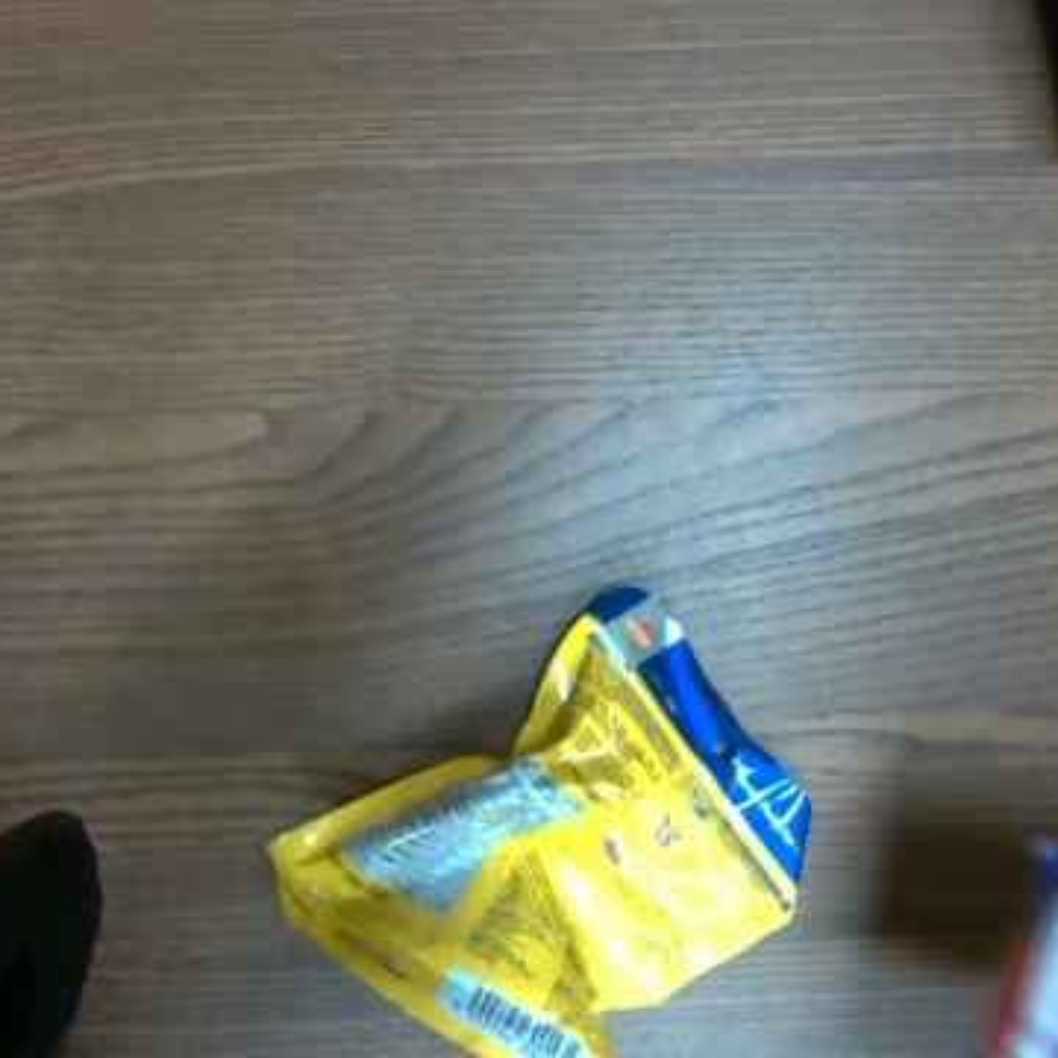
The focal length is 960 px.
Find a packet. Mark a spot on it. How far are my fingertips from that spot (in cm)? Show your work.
Where the fingertips would meet: at (573, 868), depth ≈ 9.5 cm
Packet: at (539, 883), depth ≈ 33.4 cm
Forward = object depth − fingertip depth = 33.4 − 9.5 = 23.9 cm
Right of the fingertips ≈ -1.4 cm
Down from the fingertips ≈ 9.0 cm
Distance = √(forward² + right² + down²) = √(23.9² + (-1.4)² + 9.0²) = 25.6 cm
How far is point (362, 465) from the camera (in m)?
0.348
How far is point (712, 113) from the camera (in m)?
0.359
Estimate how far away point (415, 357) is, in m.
0.350
